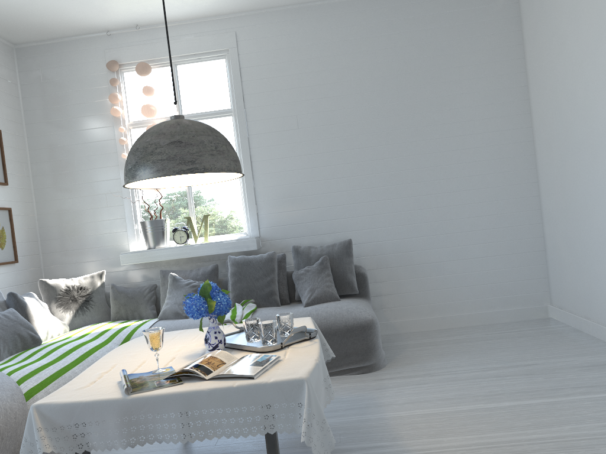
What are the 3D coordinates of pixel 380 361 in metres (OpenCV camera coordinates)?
(0.66, 1.07, 4.47)

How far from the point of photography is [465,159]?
18.6 feet

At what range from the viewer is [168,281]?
5.30m

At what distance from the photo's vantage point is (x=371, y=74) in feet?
18.7

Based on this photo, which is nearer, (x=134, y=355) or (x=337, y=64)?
(x=134, y=355)

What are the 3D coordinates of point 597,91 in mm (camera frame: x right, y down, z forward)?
(2362, -1166, 4209)

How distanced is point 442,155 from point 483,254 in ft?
3.79

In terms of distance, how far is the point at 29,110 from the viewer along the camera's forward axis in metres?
5.93

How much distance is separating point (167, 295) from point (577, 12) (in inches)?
176

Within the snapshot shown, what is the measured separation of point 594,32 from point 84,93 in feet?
16.6

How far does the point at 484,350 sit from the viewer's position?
4.67 meters

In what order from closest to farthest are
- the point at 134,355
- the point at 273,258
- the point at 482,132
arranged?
the point at 134,355, the point at 273,258, the point at 482,132

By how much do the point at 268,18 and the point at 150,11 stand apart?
1239 millimetres

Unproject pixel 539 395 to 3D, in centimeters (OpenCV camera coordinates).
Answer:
(156, 105, 346)

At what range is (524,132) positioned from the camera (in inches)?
221

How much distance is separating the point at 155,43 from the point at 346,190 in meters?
2.67

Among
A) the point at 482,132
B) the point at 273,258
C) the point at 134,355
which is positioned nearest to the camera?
the point at 134,355

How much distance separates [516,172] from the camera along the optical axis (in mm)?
5636

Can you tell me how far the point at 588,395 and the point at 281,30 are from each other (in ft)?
14.9

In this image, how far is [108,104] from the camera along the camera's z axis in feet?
19.3

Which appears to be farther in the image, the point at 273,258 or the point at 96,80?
the point at 96,80

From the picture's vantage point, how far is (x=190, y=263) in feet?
19.3
